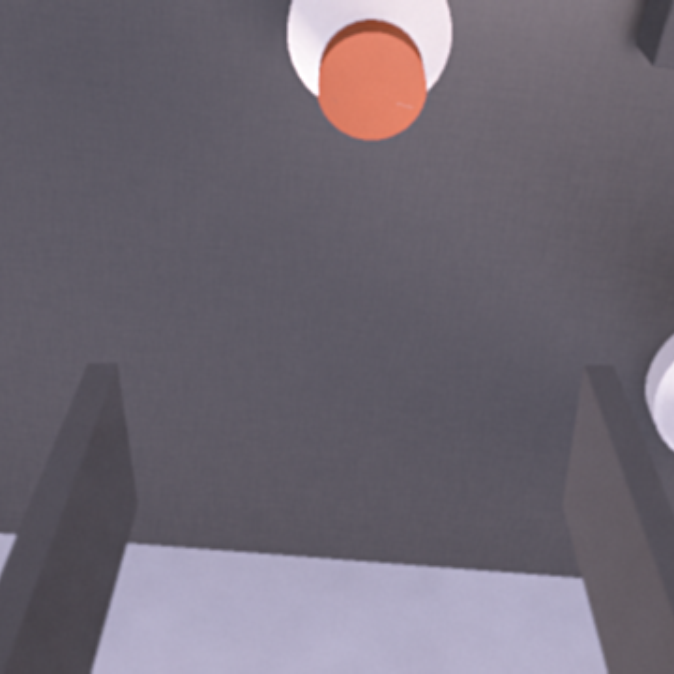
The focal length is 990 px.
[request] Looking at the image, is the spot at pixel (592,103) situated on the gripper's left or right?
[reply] right
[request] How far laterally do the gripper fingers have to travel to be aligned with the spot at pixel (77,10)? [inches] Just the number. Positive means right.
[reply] -4.5
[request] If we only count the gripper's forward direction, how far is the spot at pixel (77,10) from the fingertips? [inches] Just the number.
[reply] 12.7
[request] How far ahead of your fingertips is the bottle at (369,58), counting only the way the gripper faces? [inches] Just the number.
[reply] 6.4
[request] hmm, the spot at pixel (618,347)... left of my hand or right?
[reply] right
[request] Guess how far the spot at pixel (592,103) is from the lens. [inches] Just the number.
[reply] 17.2
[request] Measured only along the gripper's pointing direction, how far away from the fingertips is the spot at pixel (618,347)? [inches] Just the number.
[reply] 12.8
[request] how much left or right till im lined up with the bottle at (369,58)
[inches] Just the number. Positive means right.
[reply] 0.2
